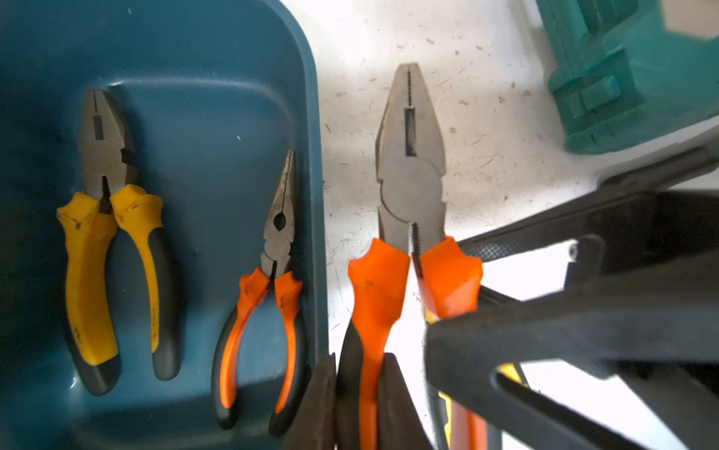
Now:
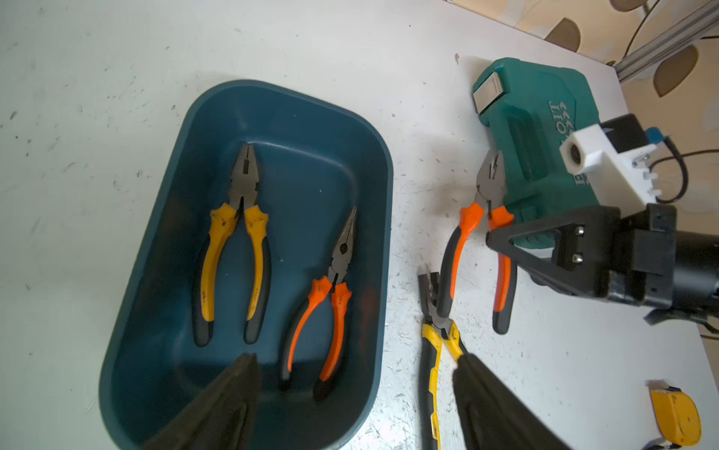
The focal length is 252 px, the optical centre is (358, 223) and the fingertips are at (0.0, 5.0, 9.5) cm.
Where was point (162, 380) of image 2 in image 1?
[57, 447]
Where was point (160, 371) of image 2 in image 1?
[50, 438]
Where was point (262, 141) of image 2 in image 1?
[128, 78]
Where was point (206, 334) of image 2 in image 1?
[101, 380]
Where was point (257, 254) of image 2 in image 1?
[145, 258]
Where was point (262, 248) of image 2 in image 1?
[151, 247]
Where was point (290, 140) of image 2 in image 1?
[171, 66]
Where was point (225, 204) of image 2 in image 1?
[79, 194]
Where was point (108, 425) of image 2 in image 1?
out of view
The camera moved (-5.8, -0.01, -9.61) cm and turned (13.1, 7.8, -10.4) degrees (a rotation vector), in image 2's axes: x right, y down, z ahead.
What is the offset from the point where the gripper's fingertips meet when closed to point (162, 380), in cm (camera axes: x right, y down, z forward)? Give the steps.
Match in image 1: (57, 447)
Lens distortion: small
Without the rotation = (57, 447) rotated by (-13.1, -7.8, 10.4) degrees = (-238, 562)
Disparity in x = -238 - 162 = -400 px
Pixels from centre = -238 - 358 = -596 px
Depth = (focal length * move right - pixels from centre * move ahead) / disparity = (252 * (-5.8) - (-596) * (-9.61)) / (-400) = (-1461.6 - 5727.56) / (-400) = -7189.16 / (-400) = 18.0 cm
Right of the camera: about -14.1 cm
Down from the camera: about 10.6 cm
From the fingertips = (right, down, depth) - fingertips = (-14.1, 10.6, 18.0) - (0.0, 5.0, 9.5) = (-14.1, 5.6, 8.5) cm
Between the fingers? no
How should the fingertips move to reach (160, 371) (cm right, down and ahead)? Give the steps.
Match in image 1: (50, 438)
Lens distortion: small
Without the rotation = (50, 438) rotated by (-13.1, -7.8, 10.4) degrees = (-241, 543)
Disparity in x = -241 - 160 = -401 px
Pixels from centre = -241 - 358 = -599 px
Depth = (focal length * move right - pixels from centre * move ahead) / disparity = (252 * (-5.8) - (-599) * (-9.61)) / (-401) = (-1461.6 - 5756.39) / (-401) = -7217.99 / (-401) = 18.0 cm
Right of the camera: about -14.2 cm
Down from the camera: about 10.0 cm
From the fingertips = (right, down, depth) - fingertips = (-14.2, 10.0, 18.0) - (0.0, 5.0, 9.5) = (-14.2, 5.0, 8.5) cm
Between the fingers? no
